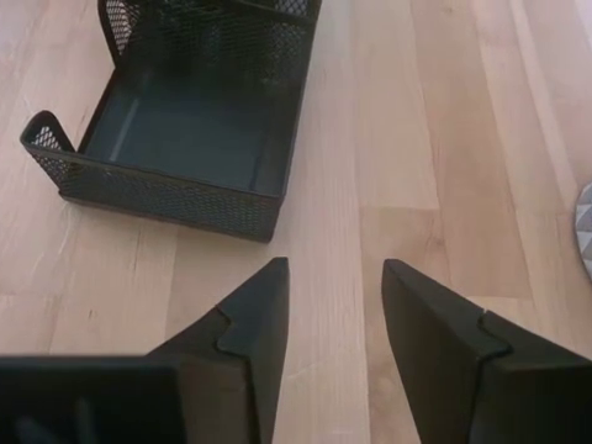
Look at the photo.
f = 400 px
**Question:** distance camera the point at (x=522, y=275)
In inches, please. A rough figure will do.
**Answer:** ~8 in

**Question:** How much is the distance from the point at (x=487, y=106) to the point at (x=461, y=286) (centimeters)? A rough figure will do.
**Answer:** ~13 cm

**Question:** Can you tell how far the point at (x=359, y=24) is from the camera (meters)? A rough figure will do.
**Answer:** ~0.27 m

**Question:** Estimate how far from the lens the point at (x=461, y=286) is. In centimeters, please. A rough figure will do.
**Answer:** ~21 cm

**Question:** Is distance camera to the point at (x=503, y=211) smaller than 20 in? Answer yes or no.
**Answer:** Yes

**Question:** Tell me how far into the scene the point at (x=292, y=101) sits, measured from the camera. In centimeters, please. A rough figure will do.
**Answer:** ~23 cm

